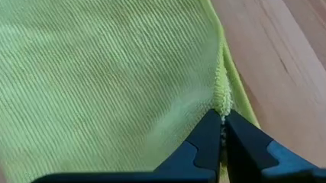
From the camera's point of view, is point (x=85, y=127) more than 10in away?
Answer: No
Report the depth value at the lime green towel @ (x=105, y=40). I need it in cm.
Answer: 14.4cm
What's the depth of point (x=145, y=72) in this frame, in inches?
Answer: 5.6in
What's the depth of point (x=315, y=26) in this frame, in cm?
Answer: 13.2cm
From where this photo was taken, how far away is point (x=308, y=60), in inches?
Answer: 5.3in
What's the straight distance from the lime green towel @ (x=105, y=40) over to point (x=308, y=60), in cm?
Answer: 11.8cm
